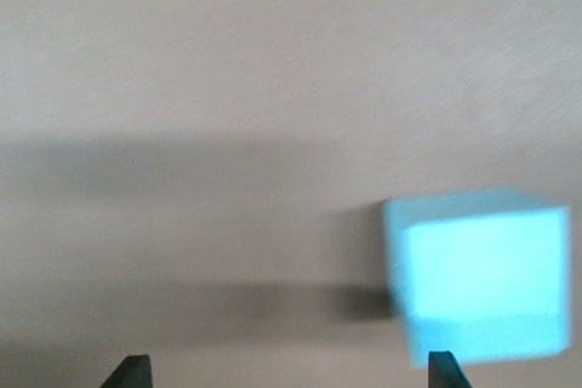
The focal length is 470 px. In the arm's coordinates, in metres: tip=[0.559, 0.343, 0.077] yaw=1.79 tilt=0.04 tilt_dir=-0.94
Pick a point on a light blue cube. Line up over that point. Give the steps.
Light blue cube: at (478, 258)
Spot straight below the gripper: (306, 281)
Offset right in the picture: about 0.071 m
Offset up in the picture: about 0.027 m
Picture right, in the arm's axes = (cos(yaw), sin(yaw)) = (cos(1.79), sin(1.79)) = (-0.217, 0.976)
Picture up, in the arm's axes = (-sin(yaw), cos(yaw)) = (-0.976, -0.217)
Move = offset right * picture right + offset up * picture up = 0.071 * (-0.217, 0.976) + 0.027 * (-0.976, -0.217) = (-0.042, 0.063) m
New position = tip + move = (0.559, 0.343) + (-0.042, 0.063) = (0.517, 0.406) m
Distance to move = sqrt((-0.042)^2 + 0.063^2) = 0.076 m
Lined up to begin with (within 0.02 m)? 0.076 >= 0.02, so no
